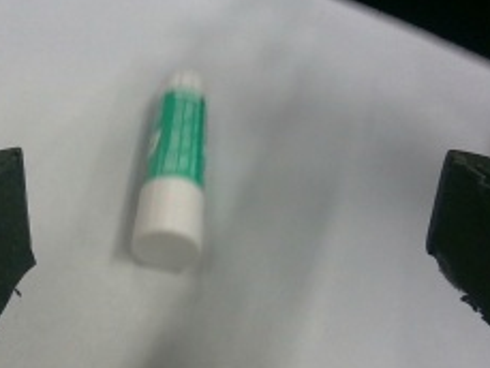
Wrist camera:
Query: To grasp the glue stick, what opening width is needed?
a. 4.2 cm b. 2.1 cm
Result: b. 2.1 cm
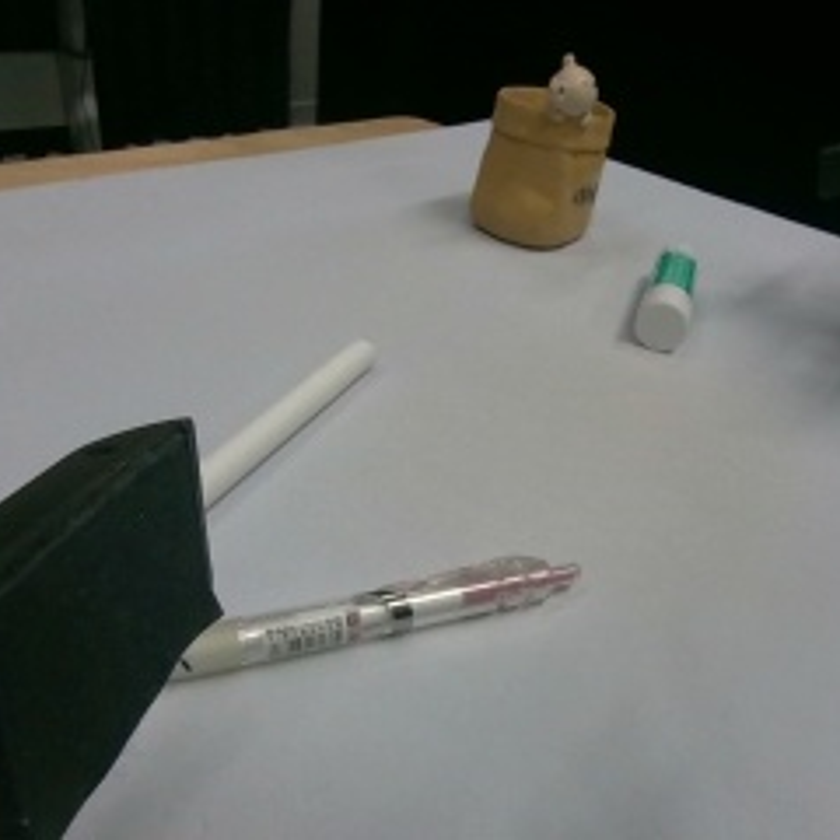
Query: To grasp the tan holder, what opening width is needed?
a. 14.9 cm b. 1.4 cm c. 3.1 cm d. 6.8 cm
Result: d. 6.8 cm
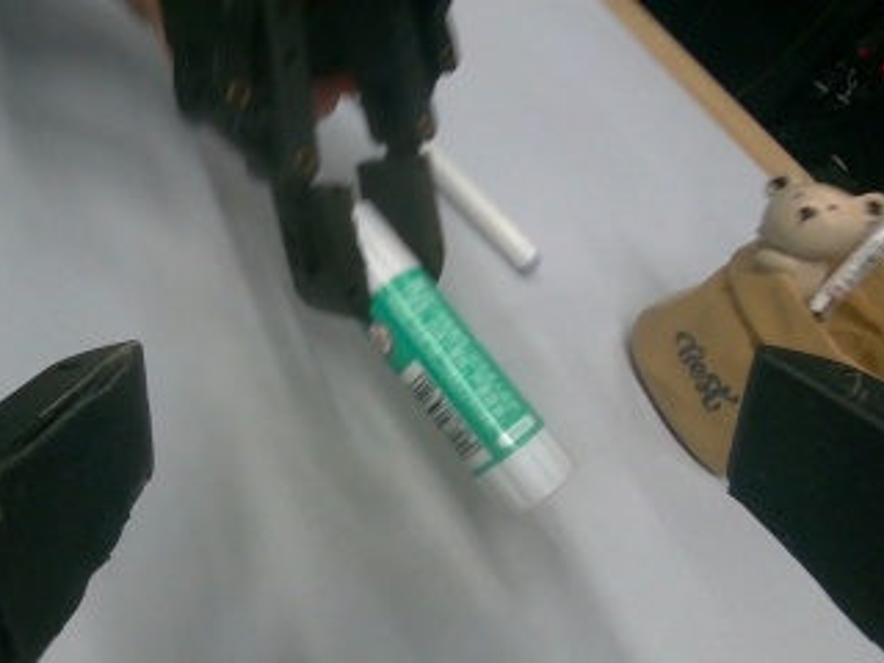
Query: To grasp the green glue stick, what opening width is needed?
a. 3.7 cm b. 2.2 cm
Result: b. 2.2 cm
